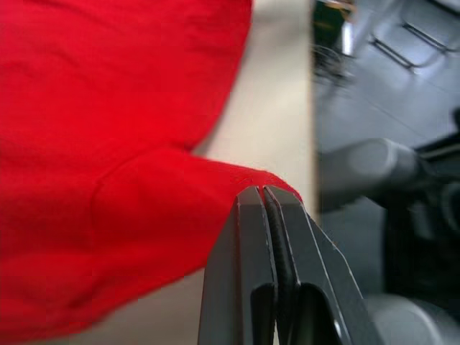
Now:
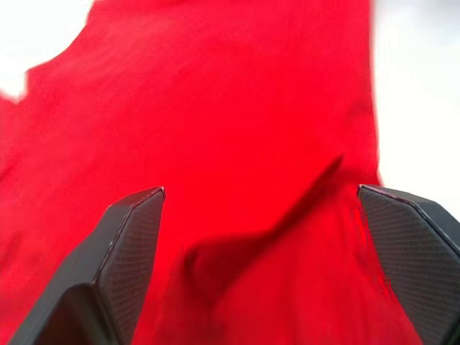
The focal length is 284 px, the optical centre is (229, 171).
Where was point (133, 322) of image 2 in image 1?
on the gripper
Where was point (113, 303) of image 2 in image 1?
on the gripper
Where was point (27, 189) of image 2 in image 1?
out of view
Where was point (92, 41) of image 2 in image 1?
out of view
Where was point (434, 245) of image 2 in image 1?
on the gripper
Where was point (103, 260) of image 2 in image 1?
on the gripper
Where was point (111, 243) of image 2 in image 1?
on the gripper
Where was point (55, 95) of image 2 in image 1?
out of view
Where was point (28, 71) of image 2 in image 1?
out of view
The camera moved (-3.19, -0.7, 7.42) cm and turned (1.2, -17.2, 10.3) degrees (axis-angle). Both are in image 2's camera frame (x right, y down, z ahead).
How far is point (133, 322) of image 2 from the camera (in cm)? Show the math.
Match in image 1: it moves with the camera, so can't triangulate
Depth ~ 7.0 cm
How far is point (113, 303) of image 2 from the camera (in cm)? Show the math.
Match in image 1: it moves with the camera, so can't triangulate
Depth ~ 6.1 cm
